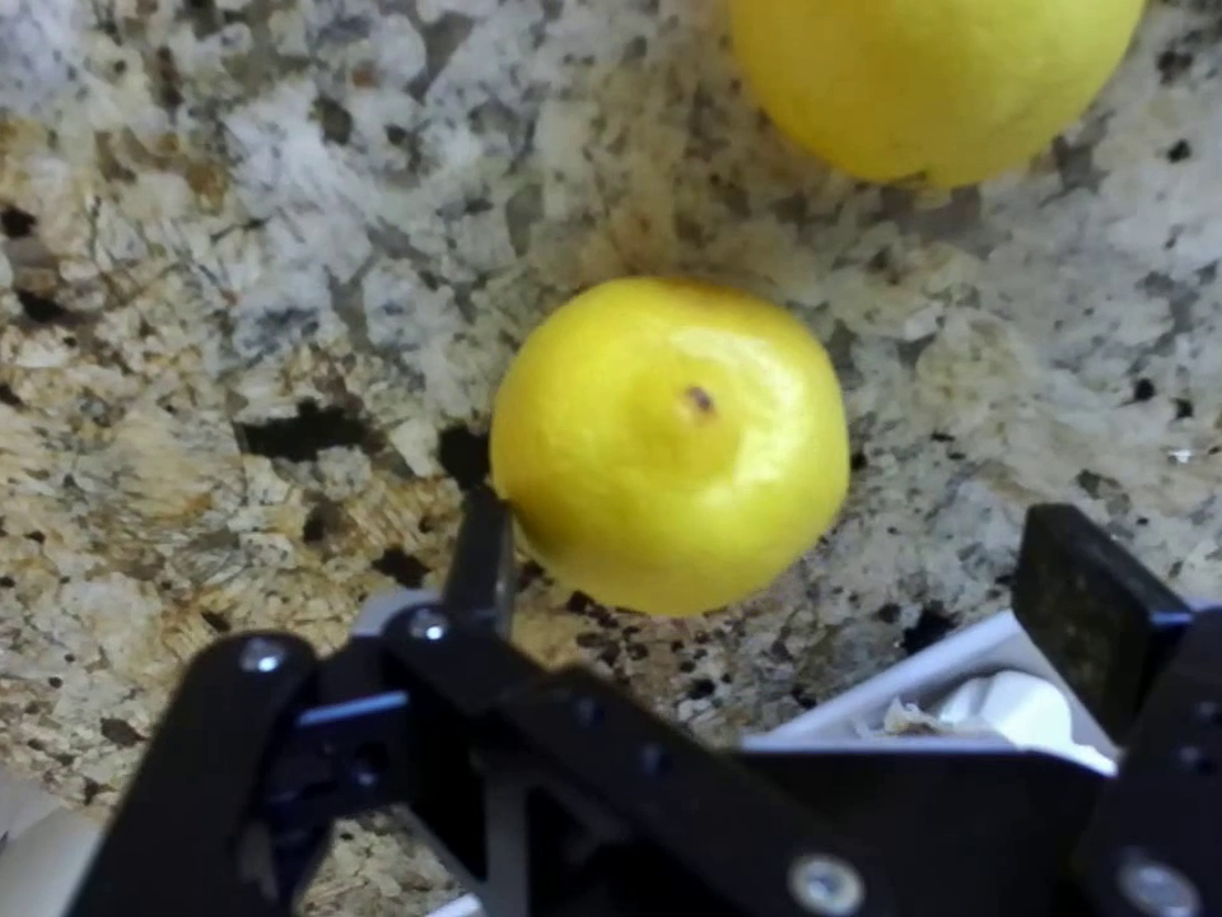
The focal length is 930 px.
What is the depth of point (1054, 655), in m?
0.148
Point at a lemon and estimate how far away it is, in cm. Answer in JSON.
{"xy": [671, 441], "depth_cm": 15.0}
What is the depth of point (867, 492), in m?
0.214
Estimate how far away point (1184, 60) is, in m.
0.168
